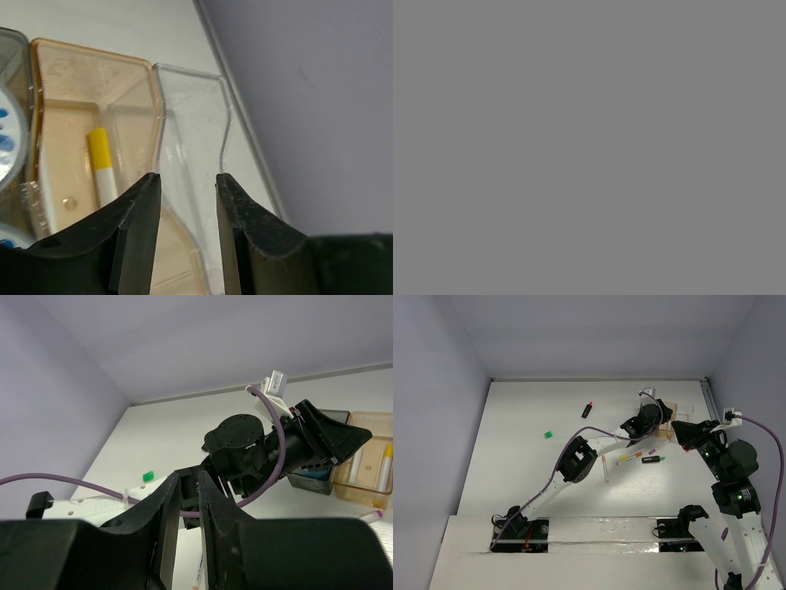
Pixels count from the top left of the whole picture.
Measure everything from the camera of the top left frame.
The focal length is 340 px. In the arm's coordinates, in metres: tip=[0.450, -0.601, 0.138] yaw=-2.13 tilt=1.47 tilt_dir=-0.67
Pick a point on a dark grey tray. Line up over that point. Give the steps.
Dark grey tray: at (3, 45)
Where the gripper would land: (66, 229)
Gap right in the picture ≈ -0.078 m
Gap up in the picture ≈ 0.056 m
Picture right, in the arm's axes = (cos(yaw), sin(yaw)) = (cos(-2.13), sin(-2.13)) = (-0.531, -0.848)
Picture up, in the arm's axes = (-sin(yaw), cos(yaw)) = (0.848, -0.531)
Move = gap right × picture right + gap up × picture up = -0.078 × (-0.531, -0.848) + 0.056 × (0.848, -0.531) = (0.089, 0.036) m
New position = tip + move = (0.450, -0.601) + (0.089, 0.036) = (0.539, -0.565) m
Length of the move = √(0.089² + 0.036²) = 0.096 m
Lined up to begin with (within 0.02 m)? 0.096 ≥ 0.02, so no
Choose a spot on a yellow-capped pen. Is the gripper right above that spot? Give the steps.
Yellow-capped pen: at (101, 161)
Where the gripper would land: (66, 229)
Gap right in the picture ≈ 0.009 m
Gap up in the picture ≈ 0.047 m
Picture right, in the arm's axes = (cos(yaw), sin(yaw)) = (cos(-2.13), sin(-2.13)) = (-0.531, -0.848)
Picture up, in the arm's axes = (-sin(yaw), cos(yaw)) = (0.848, -0.531)
Move = gap right × picture right + gap up × picture up = 0.009 × (-0.531, -0.848) + 0.047 × (0.848, -0.531) = (0.035, -0.033) m
New position = tip + move = (0.450, -0.601) + (0.035, -0.033) = (0.485, -0.634) m
Length of the move = √(0.035² + (-0.033)²) = 0.048 m
Lined up (within 0.02 m)? 0.048 ≥ 0.02, so no
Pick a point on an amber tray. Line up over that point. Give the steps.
Amber tray: at (124, 93)
Where the gripper would land: (66, 229)
Gap right in the picture ≈ 0.007 m
Gap up in the picture ≈ 0.092 m
Picture right, in the arm's axes = (cos(yaw), sin(yaw)) = (cos(-2.13), sin(-2.13)) = (-0.531, -0.848)
Picture up, in the arm's axes = (-sin(yaw), cos(yaw)) = (0.848, -0.531)
Move = gap right × picture right + gap up × picture up = 0.007 × (-0.531, -0.848) + 0.092 × (0.848, -0.531) = (0.074, -0.055) m
New position = tip + move = (0.450, -0.601) + (0.074, -0.055) = (0.524, -0.656) m
Length of the move = √(0.074² + (-0.055)²) = 0.092 m
Lined up to begin with (within 0.02 m)? 0.092 ≥ 0.02, so no
